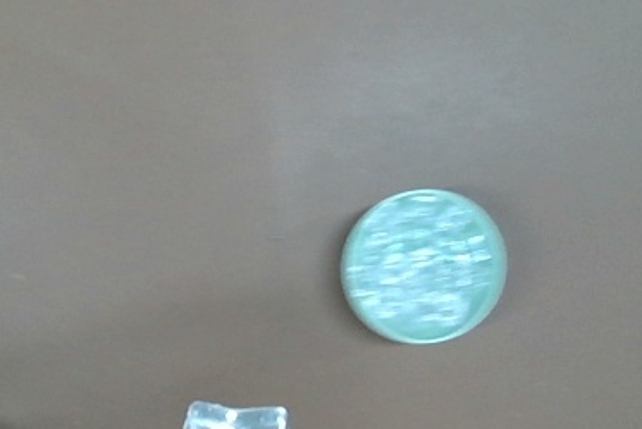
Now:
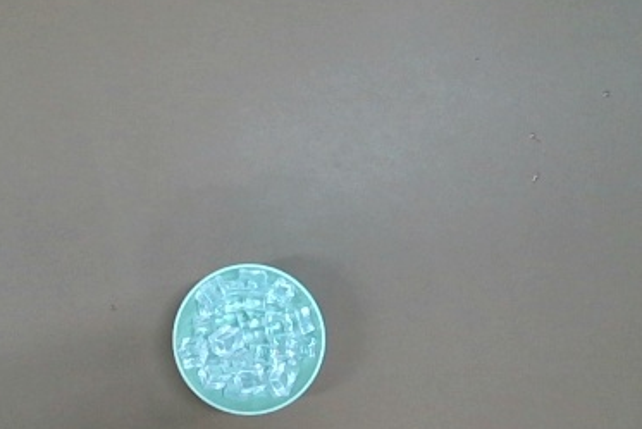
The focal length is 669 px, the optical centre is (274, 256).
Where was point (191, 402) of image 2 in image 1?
[360, 333]
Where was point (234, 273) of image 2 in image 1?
[405, 200]
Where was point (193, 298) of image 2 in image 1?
[362, 226]
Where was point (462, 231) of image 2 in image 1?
[632, 160]
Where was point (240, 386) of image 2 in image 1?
[412, 315]
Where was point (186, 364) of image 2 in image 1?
[358, 292]
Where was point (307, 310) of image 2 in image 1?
[480, 238]
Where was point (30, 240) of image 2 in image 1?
[192, 169]
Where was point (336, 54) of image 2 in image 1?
out of view
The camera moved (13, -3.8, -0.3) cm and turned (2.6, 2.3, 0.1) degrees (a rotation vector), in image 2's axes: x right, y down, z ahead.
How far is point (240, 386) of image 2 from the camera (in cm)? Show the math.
Match in image 1: (412, 315)
Lens distortion: small
Corrected for the turn = (412, 315) rotated by (-2.6, -2.3, -0.1) degrees = (385, 345)
Parallax in x = 385 − 240 = 145 px
Pixels from centre = 385 − 274 = 111 px
Depth = (focal length × move right − pixels from centre × move ahead) ÷ parallax = (669 × 13 − 111 × (-0.3)) ÷ 145 = (8697 − (-33.3)) ÷ 145 = 8730.3 ÷ 145 = 60.2 cm
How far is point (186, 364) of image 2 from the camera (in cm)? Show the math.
Match in image 1: (358, 292)
Lens distortion: small
Corrected for the turn = (358, 292) rotated by (-2.6, -2.3, -0.1) degrees = (331, 322)
Parallax in x = 331 − 186 = 145 px
Pixels from centre = 331 − 274 = 57 px
Depth = (focal length × move right − pixels from centre × move ahead) ÷ parallax = (669 × 13 − 57 × (-0.3)) ÷ 145 = (8697 − (-17.1)) ÷ 145 = 8714.1 ÷ 145 = 60.1 cm
